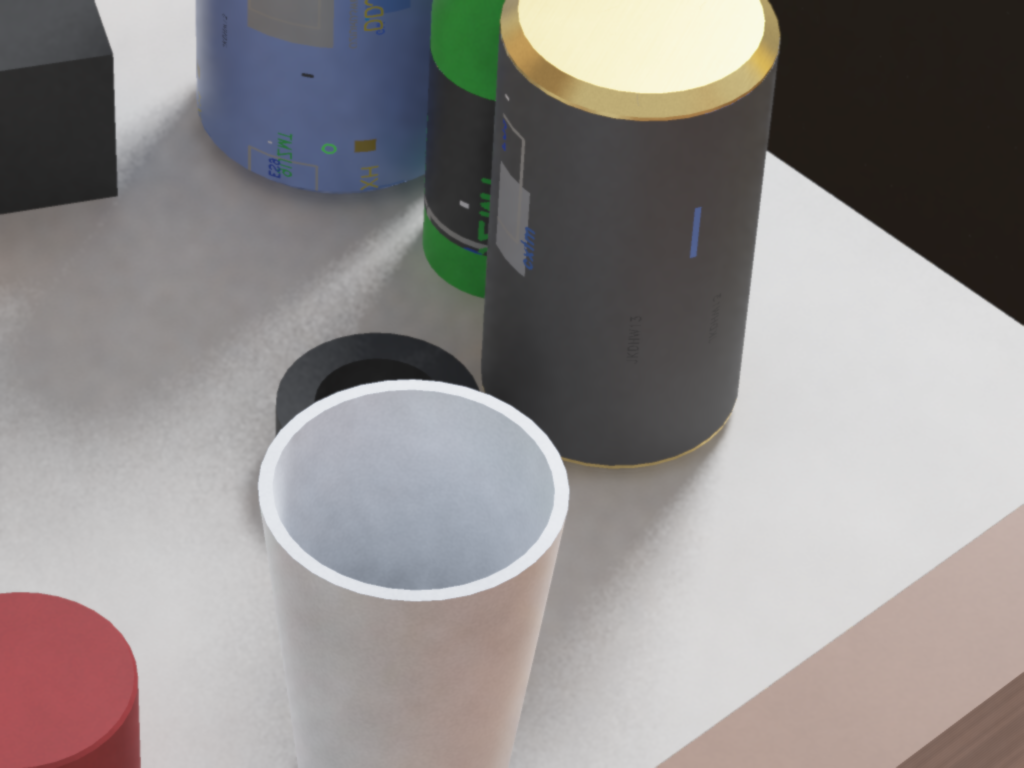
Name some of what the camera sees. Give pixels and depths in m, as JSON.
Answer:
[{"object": "can", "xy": [625, 219], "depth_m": 0.930}]

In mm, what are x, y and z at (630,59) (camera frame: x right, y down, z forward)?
(27, -75, 917)

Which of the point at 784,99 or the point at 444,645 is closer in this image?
the point at 444,645

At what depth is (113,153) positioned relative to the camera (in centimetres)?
104.8

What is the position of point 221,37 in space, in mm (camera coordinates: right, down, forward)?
(-76, -91, 1038)

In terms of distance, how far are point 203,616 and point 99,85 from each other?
6.29 inches

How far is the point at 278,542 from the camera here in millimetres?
835

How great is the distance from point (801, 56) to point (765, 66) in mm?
568

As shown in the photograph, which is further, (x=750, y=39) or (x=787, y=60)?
(x=787, y=60)

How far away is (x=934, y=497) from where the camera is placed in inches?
39.01

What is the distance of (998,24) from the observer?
4.581 feet

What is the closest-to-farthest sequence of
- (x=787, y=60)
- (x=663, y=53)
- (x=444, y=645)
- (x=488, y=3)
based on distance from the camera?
(x=444, y=645)
(x=663, y=53)
(x=488, y=3)
(x=787, y=60)

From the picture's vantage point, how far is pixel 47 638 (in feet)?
2.905

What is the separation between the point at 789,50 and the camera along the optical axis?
1491 millimetres

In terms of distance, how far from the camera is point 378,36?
1021 millimetres

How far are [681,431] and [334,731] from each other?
15.6cm

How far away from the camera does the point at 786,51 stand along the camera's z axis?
4.896 ft

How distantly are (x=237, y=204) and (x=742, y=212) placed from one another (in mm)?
171
